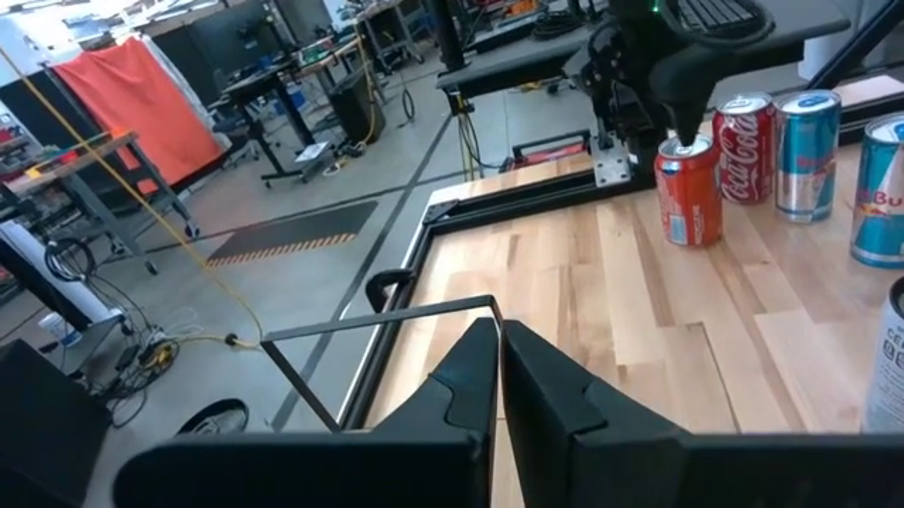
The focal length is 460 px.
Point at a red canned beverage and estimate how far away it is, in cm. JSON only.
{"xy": [685, 162], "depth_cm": 48.2}
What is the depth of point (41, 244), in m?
2.791
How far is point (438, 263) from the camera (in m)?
0.720
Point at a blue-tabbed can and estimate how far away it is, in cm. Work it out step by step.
Pixel: (811, 107)
Endpoints: (807, 222), (809, 91)
Span in the image = √((809 - 807)² + (222 - 91)²) = 131 px
True span ≈ 13.9 cm
Distance = focal length × true span / span in the image = 460 × 13.9 / 131 = 48.8 cm
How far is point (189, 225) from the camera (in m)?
4.294
